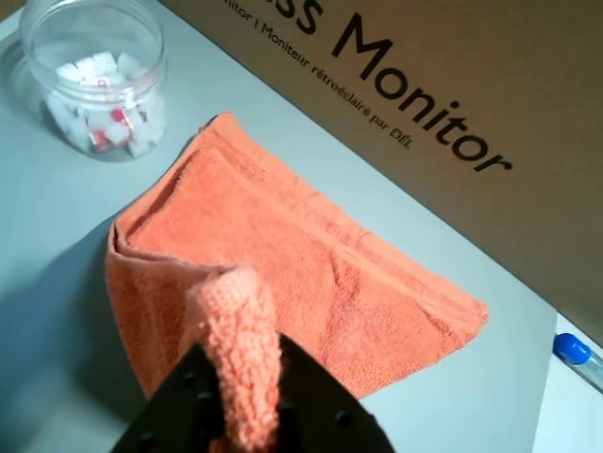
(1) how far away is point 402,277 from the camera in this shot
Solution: 12.7 inches
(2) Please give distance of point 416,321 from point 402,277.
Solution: 0.9 inches
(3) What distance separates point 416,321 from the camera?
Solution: 12.5 inches
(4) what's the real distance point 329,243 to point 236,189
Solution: 2.1 inches
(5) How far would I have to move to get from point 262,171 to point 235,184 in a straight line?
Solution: 0.7 inches
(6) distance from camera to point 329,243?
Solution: 12.2 inches
